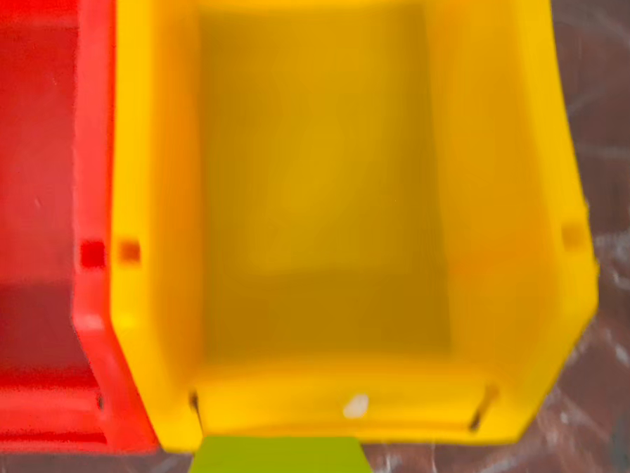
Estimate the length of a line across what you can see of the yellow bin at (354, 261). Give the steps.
True size ≈ 12.0 cm
Edge pixels: (116, 136), (569, 136)
Size in the image = 569 - 116 = 453 px
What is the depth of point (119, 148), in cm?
12.6
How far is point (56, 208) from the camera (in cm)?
20.3
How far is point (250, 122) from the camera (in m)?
0.204
